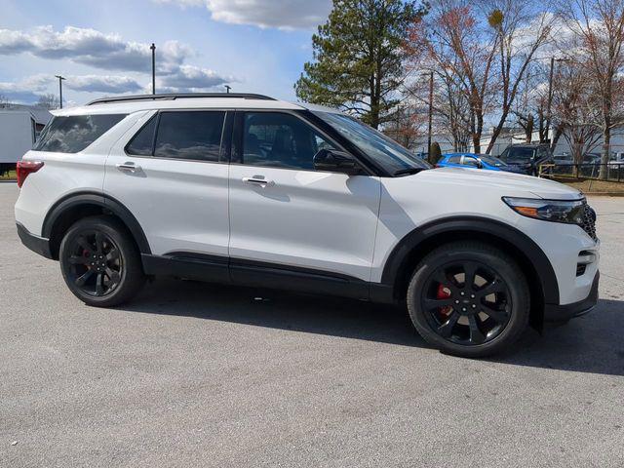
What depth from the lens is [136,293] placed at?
197 inches

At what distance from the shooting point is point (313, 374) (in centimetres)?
361

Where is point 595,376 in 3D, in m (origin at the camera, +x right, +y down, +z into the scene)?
(1.89, 0.95, 3.68)

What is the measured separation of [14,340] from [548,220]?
3.94 metres

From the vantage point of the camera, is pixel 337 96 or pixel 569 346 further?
pixel 337 96

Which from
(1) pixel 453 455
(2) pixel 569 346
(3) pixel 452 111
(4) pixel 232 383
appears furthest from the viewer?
(3) pixel 452 111

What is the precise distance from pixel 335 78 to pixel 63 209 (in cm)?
2971

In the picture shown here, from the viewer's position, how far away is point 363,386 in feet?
11.3

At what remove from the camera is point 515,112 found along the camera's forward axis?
31.5m

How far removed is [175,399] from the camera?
128 inches

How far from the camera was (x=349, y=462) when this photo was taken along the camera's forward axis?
2.63m

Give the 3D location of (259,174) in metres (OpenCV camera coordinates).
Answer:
(-0.40, -0.46, 4.23)

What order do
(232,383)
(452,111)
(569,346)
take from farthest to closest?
(452,111), (569,346), (232,383)

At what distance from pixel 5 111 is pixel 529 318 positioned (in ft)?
105

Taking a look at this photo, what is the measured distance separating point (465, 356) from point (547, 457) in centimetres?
124

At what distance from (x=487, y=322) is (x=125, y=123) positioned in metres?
3.39

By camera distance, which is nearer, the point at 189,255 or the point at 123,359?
the point at 123,359

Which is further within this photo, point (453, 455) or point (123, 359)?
point (123, 359)

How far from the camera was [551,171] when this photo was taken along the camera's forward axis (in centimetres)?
2348

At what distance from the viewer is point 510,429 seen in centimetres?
297

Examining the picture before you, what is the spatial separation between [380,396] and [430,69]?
2757 cm

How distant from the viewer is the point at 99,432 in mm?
2865

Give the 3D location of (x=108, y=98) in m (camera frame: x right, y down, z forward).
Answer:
(-1.92, -1.28, 5.23)
